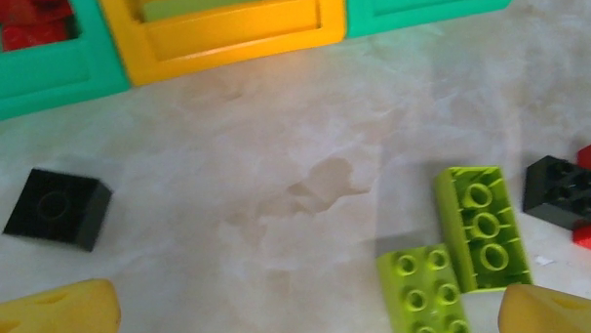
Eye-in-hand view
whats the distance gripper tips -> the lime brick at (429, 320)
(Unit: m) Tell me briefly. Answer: The lime brick at (429, 320) is 0.105 m away.
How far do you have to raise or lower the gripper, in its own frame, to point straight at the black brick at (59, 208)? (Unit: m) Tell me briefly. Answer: You'd move 0.023 m down.
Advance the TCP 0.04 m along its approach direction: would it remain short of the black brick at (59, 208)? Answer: Yes.
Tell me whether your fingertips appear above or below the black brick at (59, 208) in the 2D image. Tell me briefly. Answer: In the 2D image, the fingertips are below the black brick at (59, 208).
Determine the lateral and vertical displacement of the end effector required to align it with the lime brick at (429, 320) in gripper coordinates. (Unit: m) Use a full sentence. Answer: Move the gripper 0.055 m to the right and 0.069 m down.
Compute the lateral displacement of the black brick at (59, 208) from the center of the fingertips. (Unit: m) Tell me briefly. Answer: From here, 0.114 m to the left.
